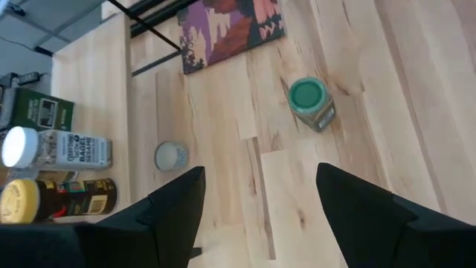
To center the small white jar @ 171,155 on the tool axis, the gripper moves 137 mm to the left and 129 mm down.
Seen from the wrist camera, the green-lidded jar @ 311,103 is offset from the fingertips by 70 mm to the right.
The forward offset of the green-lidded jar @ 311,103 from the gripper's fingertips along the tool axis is 174 mm.
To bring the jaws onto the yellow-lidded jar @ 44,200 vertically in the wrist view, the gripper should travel 91 mm down.
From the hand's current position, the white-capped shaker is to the left.
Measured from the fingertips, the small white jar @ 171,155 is 360 mm away.
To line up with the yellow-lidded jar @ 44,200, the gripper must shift left.
